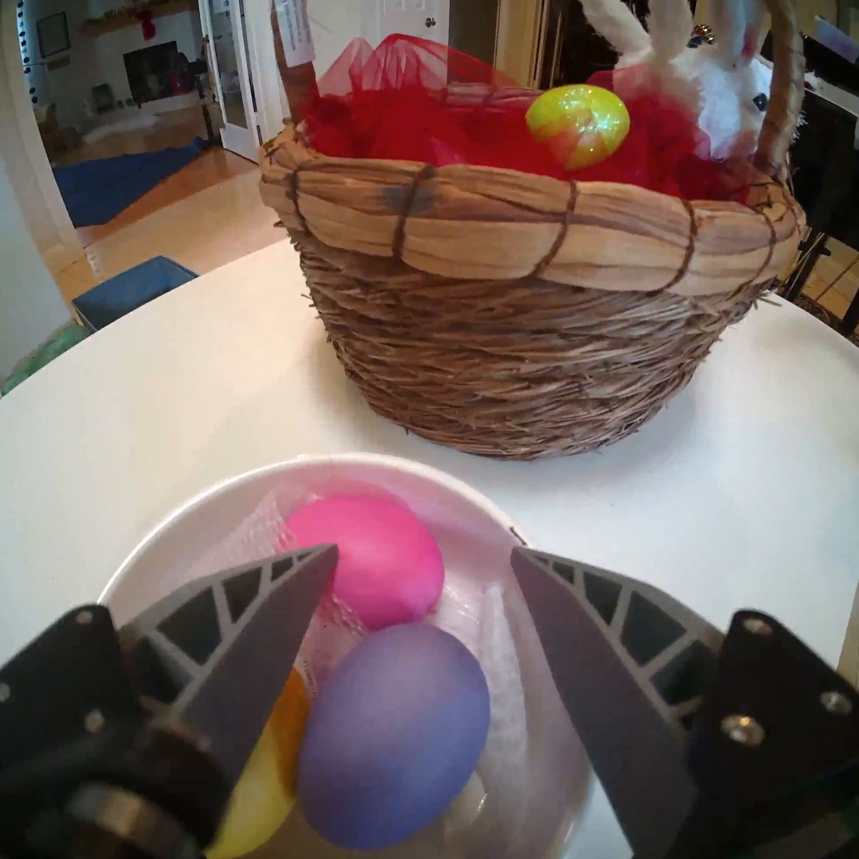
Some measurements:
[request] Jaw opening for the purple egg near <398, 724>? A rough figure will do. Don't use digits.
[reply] Fifty-four millimetres.
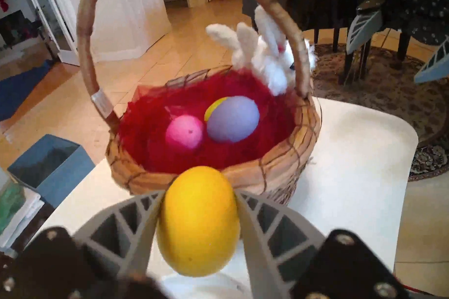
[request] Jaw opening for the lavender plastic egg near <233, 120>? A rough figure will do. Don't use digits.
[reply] Forty-six millimetres.
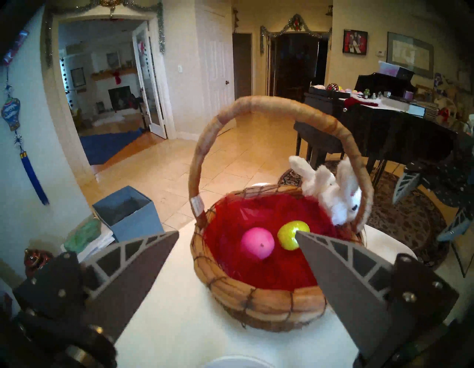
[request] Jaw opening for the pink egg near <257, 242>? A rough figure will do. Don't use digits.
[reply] Thirty-eight millimetres.
